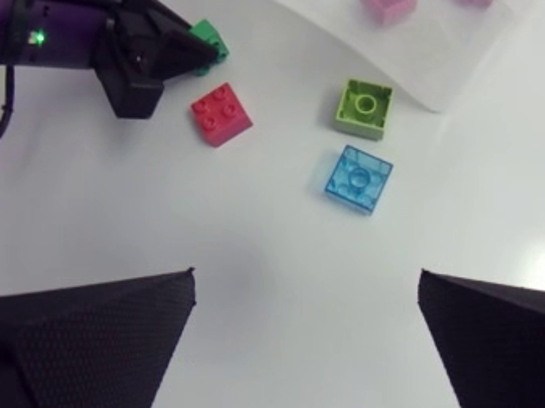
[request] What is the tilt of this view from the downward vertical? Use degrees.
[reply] 16 deg
